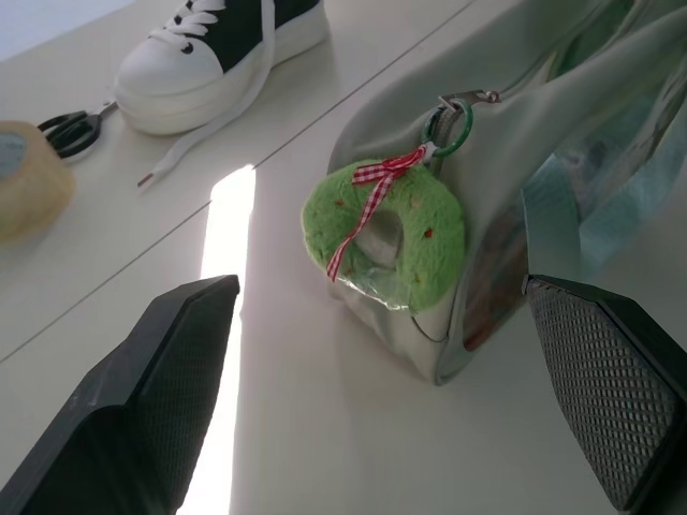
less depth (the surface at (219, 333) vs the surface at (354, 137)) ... The surface at (219, 333)
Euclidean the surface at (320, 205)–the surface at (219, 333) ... 9.5 cm
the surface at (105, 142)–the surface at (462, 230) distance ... 37.1 cm
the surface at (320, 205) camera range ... 17.4 cm
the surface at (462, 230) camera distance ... 15.0 cm
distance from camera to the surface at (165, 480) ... 6.6 cm
